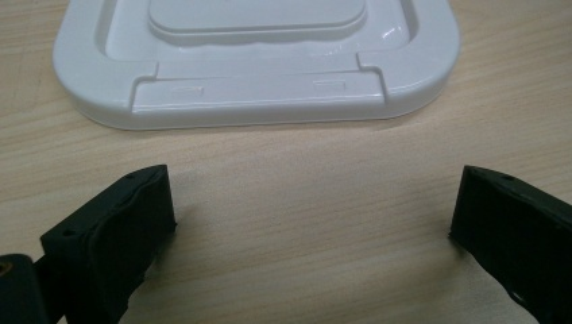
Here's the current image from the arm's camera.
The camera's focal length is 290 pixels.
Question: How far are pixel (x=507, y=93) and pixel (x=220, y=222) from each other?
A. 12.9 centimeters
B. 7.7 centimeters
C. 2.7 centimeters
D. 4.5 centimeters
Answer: A.

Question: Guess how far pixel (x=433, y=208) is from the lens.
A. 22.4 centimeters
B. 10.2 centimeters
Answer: B.

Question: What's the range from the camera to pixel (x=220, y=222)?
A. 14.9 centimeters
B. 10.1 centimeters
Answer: B.

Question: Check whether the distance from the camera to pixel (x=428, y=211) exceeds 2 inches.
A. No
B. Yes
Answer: B.

